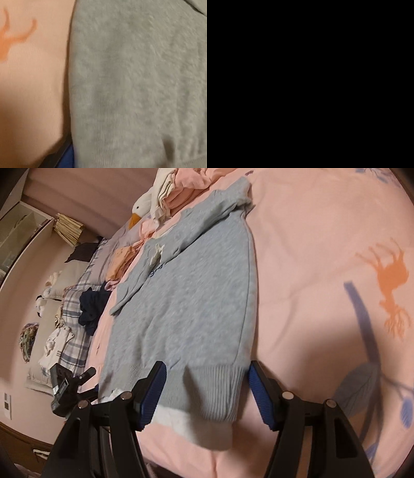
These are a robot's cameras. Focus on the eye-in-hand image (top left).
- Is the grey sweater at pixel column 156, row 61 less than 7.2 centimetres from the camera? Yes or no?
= No
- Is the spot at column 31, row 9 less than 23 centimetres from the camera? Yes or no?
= Yes
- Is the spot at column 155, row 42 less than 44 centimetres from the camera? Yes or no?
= Yes
